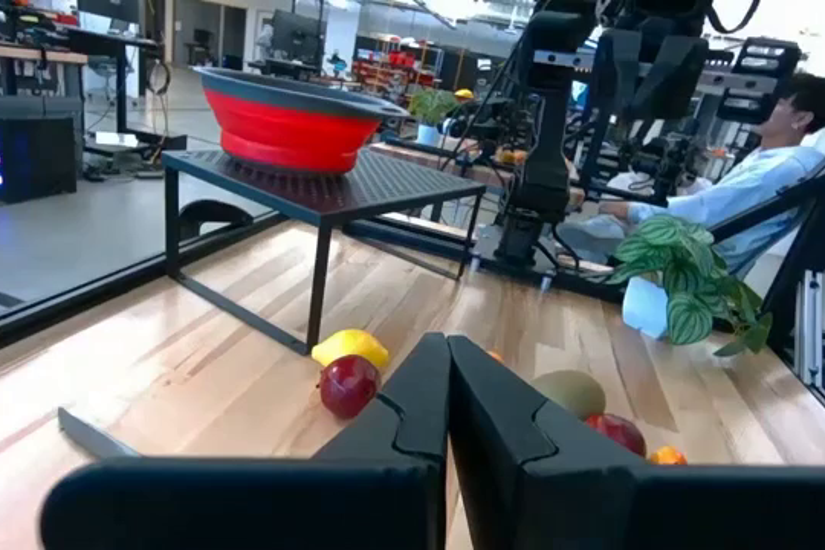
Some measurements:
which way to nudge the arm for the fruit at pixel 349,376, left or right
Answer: I'd say left.
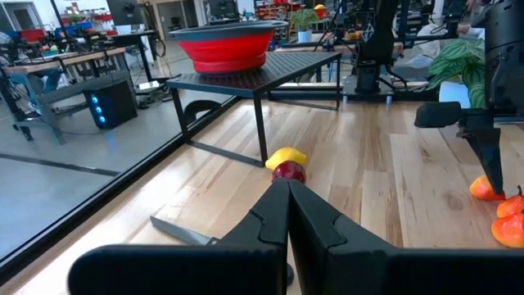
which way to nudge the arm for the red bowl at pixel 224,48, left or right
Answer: I'd say left.
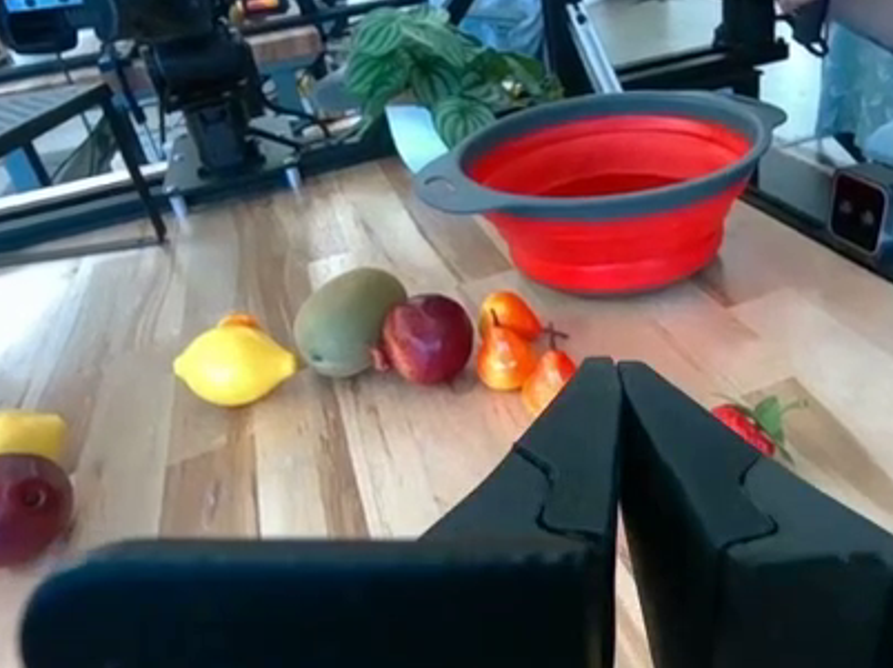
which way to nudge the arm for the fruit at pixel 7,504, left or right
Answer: I'd say left.
